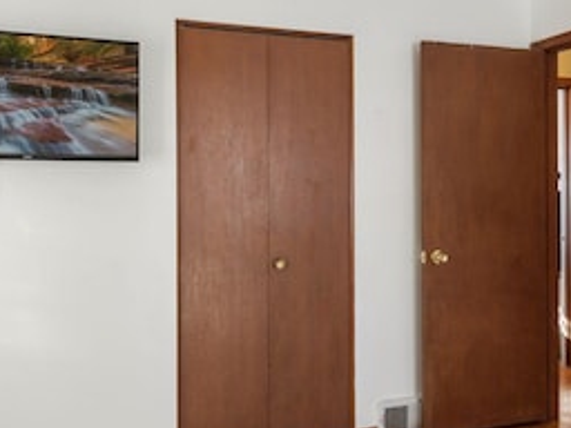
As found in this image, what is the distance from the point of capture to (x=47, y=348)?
3098 mm

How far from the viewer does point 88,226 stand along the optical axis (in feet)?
10.3

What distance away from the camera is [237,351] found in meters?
3.44

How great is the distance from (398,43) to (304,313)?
157 cm

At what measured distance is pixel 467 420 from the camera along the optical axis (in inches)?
150

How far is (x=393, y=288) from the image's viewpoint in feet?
12.4

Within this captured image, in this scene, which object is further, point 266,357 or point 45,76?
point 266,357

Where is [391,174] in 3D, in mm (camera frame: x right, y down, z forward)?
(585, -216, 3756)

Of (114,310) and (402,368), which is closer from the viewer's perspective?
(114,310)

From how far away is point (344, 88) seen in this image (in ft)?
11.9

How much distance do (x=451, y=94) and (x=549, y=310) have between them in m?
1.42

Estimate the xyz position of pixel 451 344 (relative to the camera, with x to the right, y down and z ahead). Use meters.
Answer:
(0.92, 0.72, 3.77)

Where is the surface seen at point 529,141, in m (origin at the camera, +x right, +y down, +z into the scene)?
(1.42, -0.42, 3.96)

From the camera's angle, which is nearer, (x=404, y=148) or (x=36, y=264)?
(x=36, y=264)

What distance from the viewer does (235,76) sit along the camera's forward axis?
3.40m

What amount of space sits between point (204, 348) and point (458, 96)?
76.5 inches

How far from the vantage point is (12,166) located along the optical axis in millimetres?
3017

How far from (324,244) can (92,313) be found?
123cm

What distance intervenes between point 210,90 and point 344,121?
2.46 feet

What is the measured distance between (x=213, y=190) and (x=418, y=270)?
4.15 ft

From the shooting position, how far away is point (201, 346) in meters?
3.37
